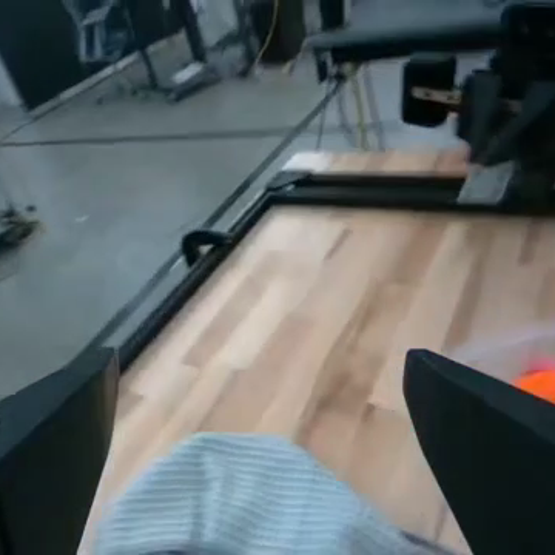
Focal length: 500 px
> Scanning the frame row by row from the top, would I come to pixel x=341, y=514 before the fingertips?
no
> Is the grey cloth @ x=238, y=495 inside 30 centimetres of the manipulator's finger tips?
no
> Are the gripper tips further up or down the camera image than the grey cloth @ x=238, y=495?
up
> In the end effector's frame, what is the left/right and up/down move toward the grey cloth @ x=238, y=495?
right 0.8 centimetres, down 27.7 centimetres
